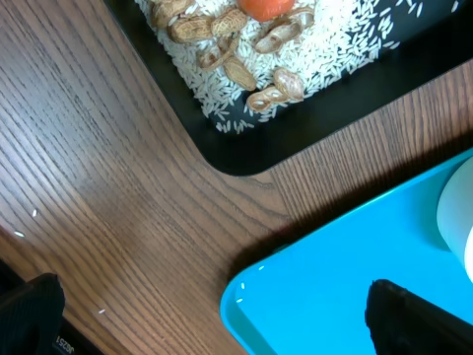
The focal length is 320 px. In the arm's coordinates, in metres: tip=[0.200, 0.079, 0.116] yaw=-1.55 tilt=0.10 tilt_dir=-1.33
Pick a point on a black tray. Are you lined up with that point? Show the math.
Black tray: pixel (443, 38)
Going straight down, the gripper lands at: (197, 150)
Offset right in the image: about 0.135 m
Offset up in the image: about 0.068 m
Image right, in the arm's axes = (cos(yaw), sin(yaw)) = (cos(-1.55), sin(-1.55)) = (0.021, -1.000)
Image up, in the arm's axes = (-sin(yaw), cos(yaw)) = (1.000, 0.021)
Move = offset right * image right + offset up * image up = 0.135 * (0.021, -1.000) + 0.068 * (1.000, 0.021) = (0.071, -0.134) m
Goal = tip + move = (0.200, 0.079) + (0.071, -0.134) = (0.271, -0.055) m
Length of the move = sqrt(0.071^2 + (-0.134)^2) = 0.152 m
Lined up (within 0.02 m)? 0.152 >= 0.02, so no
